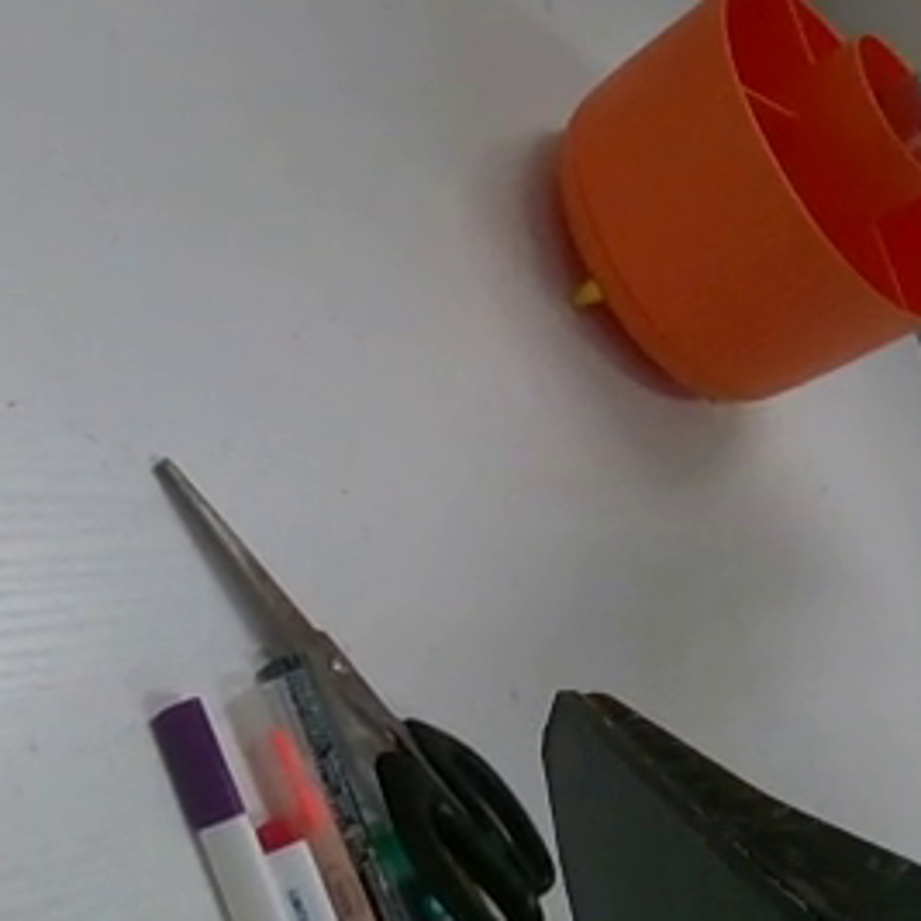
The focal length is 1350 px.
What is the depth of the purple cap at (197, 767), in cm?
31.6
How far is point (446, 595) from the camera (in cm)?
41.4
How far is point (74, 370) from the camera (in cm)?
35.2
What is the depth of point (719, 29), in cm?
46.5
